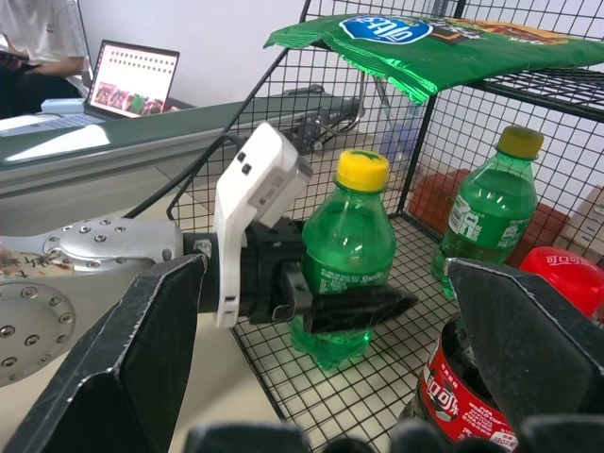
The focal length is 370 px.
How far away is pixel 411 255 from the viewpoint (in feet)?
1.31

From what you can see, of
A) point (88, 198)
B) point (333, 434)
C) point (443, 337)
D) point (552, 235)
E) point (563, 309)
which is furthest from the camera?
point (88, 198)

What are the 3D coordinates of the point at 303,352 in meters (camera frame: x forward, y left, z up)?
(0.287, -0.004, -0.098)

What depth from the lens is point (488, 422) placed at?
0.521ft

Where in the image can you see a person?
(42, 37)

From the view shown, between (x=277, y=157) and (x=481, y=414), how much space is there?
0.14 metres

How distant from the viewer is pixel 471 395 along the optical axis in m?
0.16

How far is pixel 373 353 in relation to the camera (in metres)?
0.29

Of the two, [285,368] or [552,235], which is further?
[552,235]

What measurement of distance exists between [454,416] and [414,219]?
0.31m

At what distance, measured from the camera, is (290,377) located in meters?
0.27

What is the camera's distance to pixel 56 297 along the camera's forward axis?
168 millimetres

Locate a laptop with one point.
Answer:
[138, 81]

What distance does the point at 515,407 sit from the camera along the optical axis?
7.4 centimetres

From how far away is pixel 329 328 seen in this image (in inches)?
8.87

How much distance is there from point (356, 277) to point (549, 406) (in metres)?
0.16

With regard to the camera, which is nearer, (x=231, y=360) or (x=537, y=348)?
(x=537, y=348)

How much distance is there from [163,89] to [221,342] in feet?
2.77

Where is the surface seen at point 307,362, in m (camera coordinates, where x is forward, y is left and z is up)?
(0.280, -0.007, -0.103)
